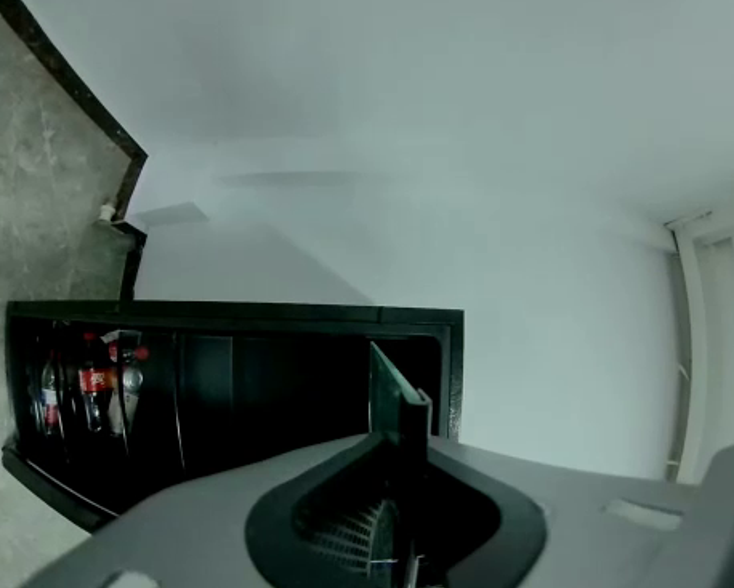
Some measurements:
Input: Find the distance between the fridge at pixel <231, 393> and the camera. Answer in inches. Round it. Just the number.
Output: 21
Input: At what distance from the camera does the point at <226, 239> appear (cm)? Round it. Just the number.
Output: 68
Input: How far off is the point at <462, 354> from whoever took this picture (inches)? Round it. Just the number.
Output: 11
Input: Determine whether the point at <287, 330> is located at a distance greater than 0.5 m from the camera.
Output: no
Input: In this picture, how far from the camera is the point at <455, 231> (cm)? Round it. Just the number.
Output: 72
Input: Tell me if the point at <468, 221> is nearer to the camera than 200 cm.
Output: yes
